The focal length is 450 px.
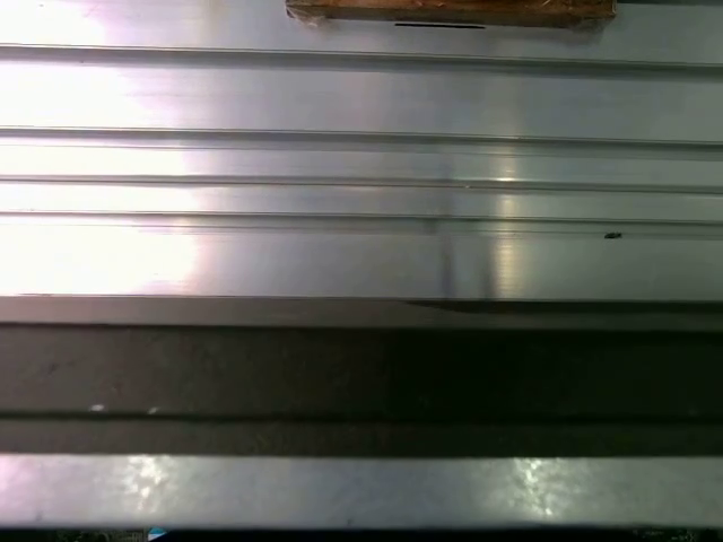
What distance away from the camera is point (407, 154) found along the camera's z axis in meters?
0.223

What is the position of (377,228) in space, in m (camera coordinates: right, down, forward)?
(0.009, -0.024, 0.225)

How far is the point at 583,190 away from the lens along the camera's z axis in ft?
0.747

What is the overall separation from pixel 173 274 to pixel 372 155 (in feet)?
0.376

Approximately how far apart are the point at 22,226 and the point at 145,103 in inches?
3.37

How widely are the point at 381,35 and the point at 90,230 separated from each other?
17.2 centimetres

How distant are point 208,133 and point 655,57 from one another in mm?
227

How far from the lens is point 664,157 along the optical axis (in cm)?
22.8

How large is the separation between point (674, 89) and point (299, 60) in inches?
7.49

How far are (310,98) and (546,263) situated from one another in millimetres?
144

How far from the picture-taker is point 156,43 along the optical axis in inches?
8.45

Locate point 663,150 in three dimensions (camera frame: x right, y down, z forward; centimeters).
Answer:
(15.6, -6.4, 22.8)

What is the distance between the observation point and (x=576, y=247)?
0.228m

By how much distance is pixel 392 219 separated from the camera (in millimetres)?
226

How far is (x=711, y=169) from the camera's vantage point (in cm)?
22.9

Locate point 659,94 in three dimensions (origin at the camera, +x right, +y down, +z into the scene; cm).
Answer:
(15.3, -9.2, 22.5)

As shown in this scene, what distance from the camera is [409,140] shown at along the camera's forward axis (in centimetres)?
22.3

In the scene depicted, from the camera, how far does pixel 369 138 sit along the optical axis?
0.221 metres
